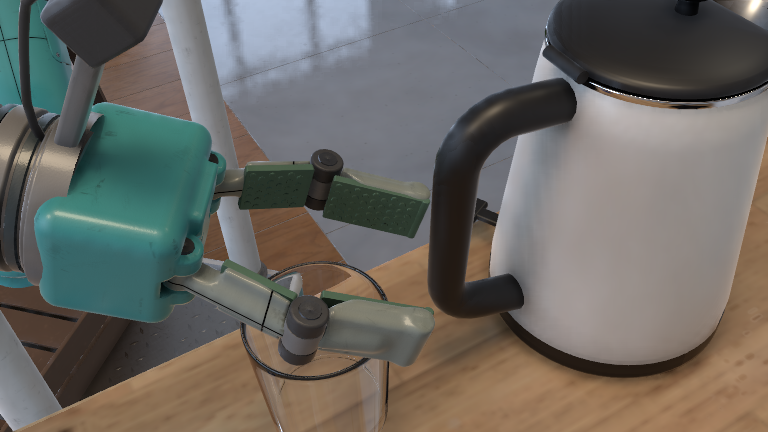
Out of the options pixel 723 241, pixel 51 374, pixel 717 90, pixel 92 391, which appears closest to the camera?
pixel 717 90

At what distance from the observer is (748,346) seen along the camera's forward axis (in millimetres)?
474

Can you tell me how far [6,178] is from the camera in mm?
252

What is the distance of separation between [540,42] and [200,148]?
2357mm

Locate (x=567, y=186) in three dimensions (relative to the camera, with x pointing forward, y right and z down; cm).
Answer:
(39.3, 9.8, -1.6)

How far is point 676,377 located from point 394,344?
260 millimetres

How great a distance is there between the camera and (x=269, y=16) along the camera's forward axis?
2708mm

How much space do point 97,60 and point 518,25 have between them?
2.51 m

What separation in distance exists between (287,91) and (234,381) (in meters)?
1.95

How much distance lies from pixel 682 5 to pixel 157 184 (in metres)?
0.27

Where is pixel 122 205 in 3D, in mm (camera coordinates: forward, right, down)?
(256, -91, -4)

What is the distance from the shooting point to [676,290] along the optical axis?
41.1cm

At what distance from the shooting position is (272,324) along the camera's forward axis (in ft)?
0.88

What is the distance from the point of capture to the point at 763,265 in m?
0.52

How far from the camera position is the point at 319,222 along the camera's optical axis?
1.90 metres

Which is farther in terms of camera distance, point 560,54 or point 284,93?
point 284,93

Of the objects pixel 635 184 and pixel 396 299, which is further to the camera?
pixel 396 299

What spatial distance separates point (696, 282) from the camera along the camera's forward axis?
412 mm

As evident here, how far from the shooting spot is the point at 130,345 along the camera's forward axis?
4.369 ft

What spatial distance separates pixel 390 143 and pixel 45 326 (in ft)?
3.56

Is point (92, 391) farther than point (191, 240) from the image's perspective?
Yes

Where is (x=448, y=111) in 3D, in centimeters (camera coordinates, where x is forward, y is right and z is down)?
(222.7, 19.6, -31.8)

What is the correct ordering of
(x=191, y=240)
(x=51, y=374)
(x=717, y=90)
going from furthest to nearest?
(x=51, y=374) > (x=717, y=90) > (x=191, y=240)
